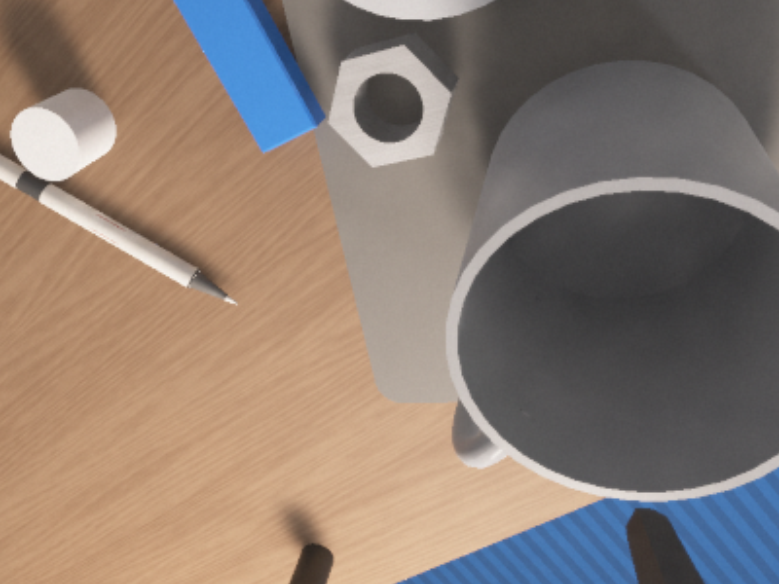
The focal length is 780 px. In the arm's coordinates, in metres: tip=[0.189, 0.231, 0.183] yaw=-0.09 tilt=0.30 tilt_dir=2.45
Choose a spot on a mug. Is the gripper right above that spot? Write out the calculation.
Mug: pixel (643, 294)
Going straight down, the gripper lands at: (459, 133)
Error right in the picture ≈ 0.076 m
Error up in the picture ≈ -0.049 m
Picture right, in the arm's axes = (cos(yaw), sin(yaw)) = (cos(-0.09), sin(-0.09)) = (0.996, -0.090)
Picture up, in the arm's axes = (-sin(yaw), cos(yaw)) = (0.090, 0.996)
Move = error right · picture right + error up · picture up = 0.076 · (0.996, -0.090) + (-0.049) · (0.090, 0.996) = (0.071, -0.056) m
Goal = tip + move = (0.189, 0.231) + (0.071, -0.056) = (0.260, 0.175) m
Distance to move = √(0.071² + (-0.056)²) = 0.090 m
Lined up (within 0.02 m)? 0.090 ≥ 0.02, so no
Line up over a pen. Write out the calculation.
Pen: pixel (82, 215)
Going straight down, the gripper lands at: (459, 133)
Error right in the picture ≈ -0.154 m
Error up in the picture ≈ -0.058 m
Picture right, in the arm's axes = (cos(yaw), sin(yaw)) = (cos(-0.09), sin(-0.09)) = (0.996, -0.090)
Picture up, in the arm's axes = (-sin(yaw), cos(yaw)) = (0.090, 0.996)
Move = error right · picture right + error up · picture up = -0.154 · (0.996, -0.090) + (-0.058) · (0.090, 0.996) = (-0.159, -0.044) m
Goal = tip + move = (0.189, 0.231) + (-0.159, -0.044) = (0.030, 0.187) m
Distance to move = √((-0.159)² + (-0.044)²) = 0.165 m
Already lined up (within 0.02 m)? 0.165 ≥ 0.02, so no
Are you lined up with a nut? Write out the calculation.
Nut: pixel (369, 123)
Going straight down, the gripper lands at: (459, 133)
Error right in the picture ≈ -0.031 m
Error up in the picture ≈ 0.003 m
Picture right, in the arm's axes = (cos(yaw), sin(yaw)) = (cos(-0.09), sin(-0.09)) = (0.996, -0.090)
Picture up, in the arm's axes = (-sin(yaw), cos(yaw)) = (0.090, 0.996)
Move = error right · picture right + error up · picture up = -0.031 · (0.996, -0.090) + 0.003 · (0.090, 0.996) = (-0.031, 0.006) m
Goal = tip + move = (0.189, 0.231) + (-0.031, 0.006) = (0.158, 0.237) m
Distance to move = √((-0.031)² + 0.006²) = 0.032 m
Lined up (within 0.02 m)? 0.032 ≥ 0.02, so no
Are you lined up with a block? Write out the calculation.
Block: pixel (246, 51)
Going straight down, the gripper lands at: (459, 133)
Error right in the picture ≈ -0.077 m
Error up in the picture ≈ 0.023 m
Picture right, in the arm's axes = (cos(yaw), sin(yaw)) = (cos(-0.09), sin(-0.09)) = (0.996, -0.090)
Picture up, in the arm's axes = (-sin(yaw), cos(yaw)) = (0.090, 0.996)
Move = error right · picture right + error up · picture up = -0.077 · (0.996, -0.090) + 0.023 · (0.090, 0.996) = (-0.075, 0.030) m
Goal = tip + move = (0.189, 0.231) + (-0.075, 0.030) = (0.114, 0.261) m
Distance to move = √((-0.075)² + 0.030²) = 0.081 m
Lined up (within 0.02 m)? 0.081 ≥ 0.02, so no
